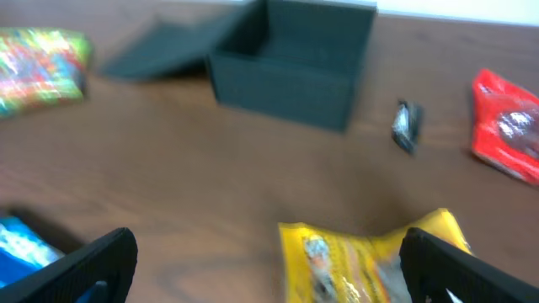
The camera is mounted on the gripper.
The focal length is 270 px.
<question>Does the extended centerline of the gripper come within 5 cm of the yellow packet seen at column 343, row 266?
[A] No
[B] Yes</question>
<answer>[A] No</answer>
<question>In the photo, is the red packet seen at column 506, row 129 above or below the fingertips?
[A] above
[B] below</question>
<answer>[A] above</answer>
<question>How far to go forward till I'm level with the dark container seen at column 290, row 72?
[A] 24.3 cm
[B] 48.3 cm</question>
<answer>[A] 24.3 cm</answer>
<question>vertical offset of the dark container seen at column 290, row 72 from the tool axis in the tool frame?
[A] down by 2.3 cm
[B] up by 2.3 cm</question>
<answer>[B] up by 2.3 cm</answer>
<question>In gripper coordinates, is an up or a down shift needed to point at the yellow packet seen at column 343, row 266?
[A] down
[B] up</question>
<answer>[A] down</answer>
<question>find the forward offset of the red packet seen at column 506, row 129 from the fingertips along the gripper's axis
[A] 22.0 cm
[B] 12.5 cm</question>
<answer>[A] 22.0 cm</answer>
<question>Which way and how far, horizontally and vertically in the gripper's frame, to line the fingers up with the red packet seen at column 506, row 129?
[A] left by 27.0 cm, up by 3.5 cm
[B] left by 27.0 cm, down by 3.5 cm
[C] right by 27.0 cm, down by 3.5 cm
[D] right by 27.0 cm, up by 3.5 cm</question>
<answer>[C] right by 27.0 cm, down by 3.5 cm</answer>
